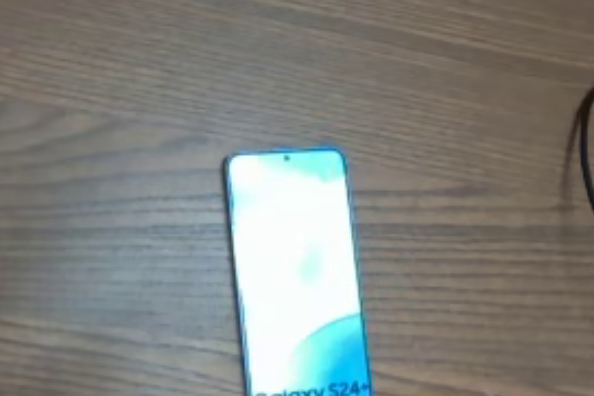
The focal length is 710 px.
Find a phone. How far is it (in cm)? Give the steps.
Pixel: (284, 182)
Opposite edges: (237, 290), (359, 277)
Apparent size = √((359 - 237)² + (290 - 277)²) = 123 px
Physical size ≈ 7.4 cm
Distance = focal length · physical size / apparent size = 710 · 7.4 / 123 = 42.7 cm
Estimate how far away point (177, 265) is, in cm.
41.1
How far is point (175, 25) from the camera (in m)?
0.429
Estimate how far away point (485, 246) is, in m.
0.455
